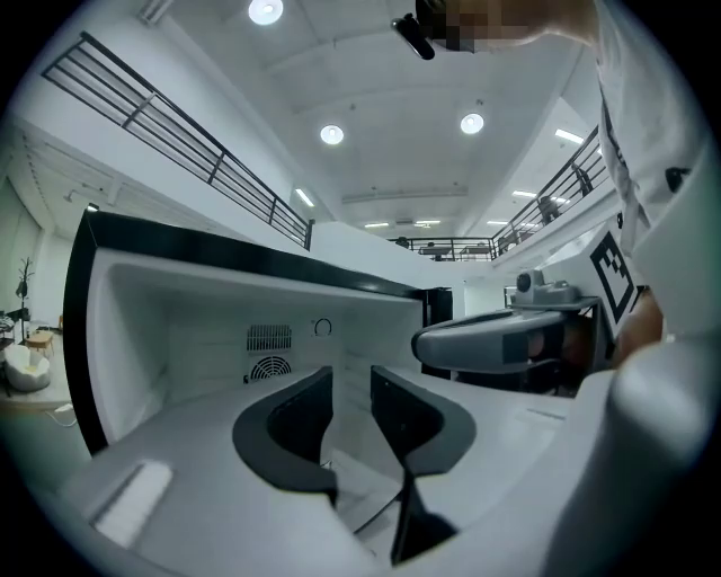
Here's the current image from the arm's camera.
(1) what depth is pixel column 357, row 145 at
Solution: About 414 cm
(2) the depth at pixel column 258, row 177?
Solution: About 298 cm
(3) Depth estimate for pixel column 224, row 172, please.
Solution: About 208 cm
